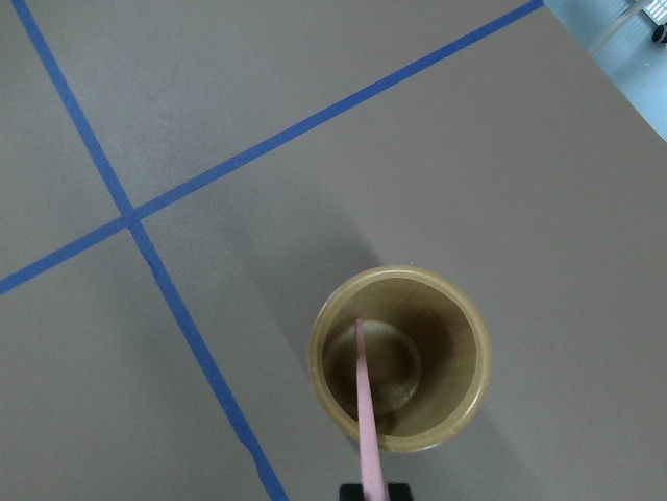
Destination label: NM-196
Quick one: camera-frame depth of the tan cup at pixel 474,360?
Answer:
22.2 cm.
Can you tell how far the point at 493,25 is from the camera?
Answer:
41.8 cm.
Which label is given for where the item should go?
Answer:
The item should go to NM-196.
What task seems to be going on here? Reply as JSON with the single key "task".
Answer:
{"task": "putting a thin pink stick-like object into a cup or taking it out"}
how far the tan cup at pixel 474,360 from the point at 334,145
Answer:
22.1 cm.
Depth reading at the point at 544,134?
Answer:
39.2 cm.
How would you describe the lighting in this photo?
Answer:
Rather dim, with soft shadows
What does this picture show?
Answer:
A round, open container stands on a grey surface marked with crossing blue lines, with a thin pink stick-like object reaching over it from the bottom edge.
